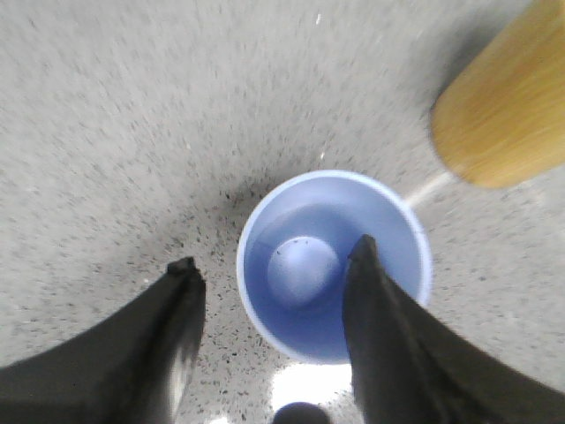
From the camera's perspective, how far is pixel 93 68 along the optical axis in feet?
0.972

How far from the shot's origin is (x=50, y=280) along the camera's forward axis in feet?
0.869

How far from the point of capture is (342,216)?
0.225 metres

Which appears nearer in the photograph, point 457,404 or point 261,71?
point 457,404

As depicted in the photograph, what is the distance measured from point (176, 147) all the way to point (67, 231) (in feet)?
0.279

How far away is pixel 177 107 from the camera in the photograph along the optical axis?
0.294 meters

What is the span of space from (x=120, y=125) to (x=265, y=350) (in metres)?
0.172

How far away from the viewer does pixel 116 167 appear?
282mm

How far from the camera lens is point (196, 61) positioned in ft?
0.990

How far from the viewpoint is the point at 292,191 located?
0.598 feet

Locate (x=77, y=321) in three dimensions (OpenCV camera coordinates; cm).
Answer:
(-12.3, 7.7, 26.1)

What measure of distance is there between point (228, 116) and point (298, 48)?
71 millimetres

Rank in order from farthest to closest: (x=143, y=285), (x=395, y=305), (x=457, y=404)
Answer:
(x=143, y=285) > (x=395, y=305) > (x=457, y=404)

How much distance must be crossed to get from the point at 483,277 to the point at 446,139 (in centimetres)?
9.2

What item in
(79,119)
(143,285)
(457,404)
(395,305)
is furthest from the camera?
(79,119)

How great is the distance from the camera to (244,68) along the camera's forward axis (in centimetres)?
30.2

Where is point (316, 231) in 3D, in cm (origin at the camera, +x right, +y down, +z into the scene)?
(2.1, 2.5, 27.1)

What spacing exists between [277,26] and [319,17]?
0.031 m

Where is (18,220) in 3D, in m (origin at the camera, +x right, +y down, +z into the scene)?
(-0.165, 0.017, 0.272)

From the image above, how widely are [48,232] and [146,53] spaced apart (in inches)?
5.31

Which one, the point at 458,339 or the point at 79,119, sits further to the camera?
the point at 79,119

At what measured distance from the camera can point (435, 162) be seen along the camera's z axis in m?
0.294
